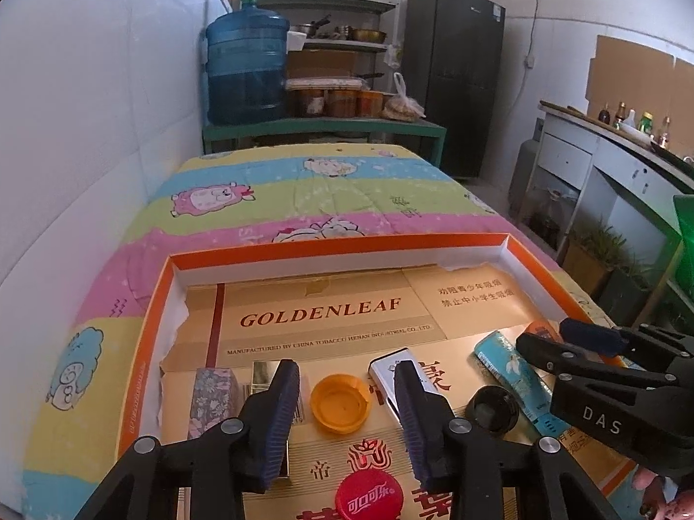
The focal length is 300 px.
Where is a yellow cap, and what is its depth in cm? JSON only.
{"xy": [339, 397], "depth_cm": 14.7}
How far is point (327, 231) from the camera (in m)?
0.292
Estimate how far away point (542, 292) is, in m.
0.223
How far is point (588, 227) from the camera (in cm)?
105.1
